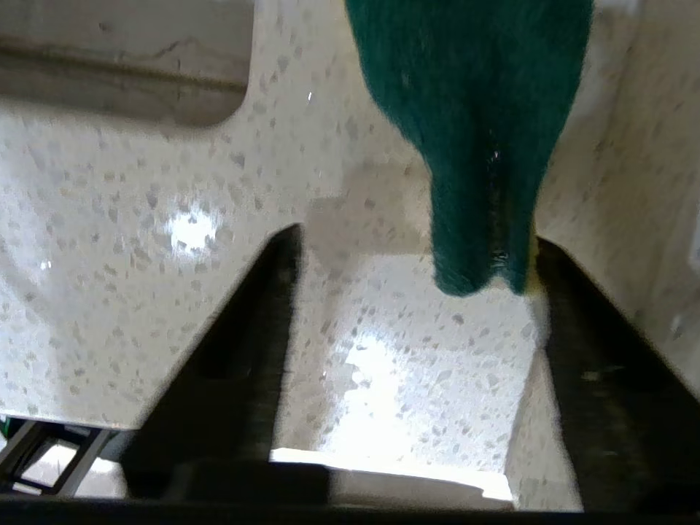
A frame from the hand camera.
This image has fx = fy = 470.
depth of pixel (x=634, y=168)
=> roughly 11.9cm
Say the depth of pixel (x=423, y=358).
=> roughly 15.8cm
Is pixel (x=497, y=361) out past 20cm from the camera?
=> no
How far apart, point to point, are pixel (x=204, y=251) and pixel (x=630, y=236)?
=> roughly 12.0cm
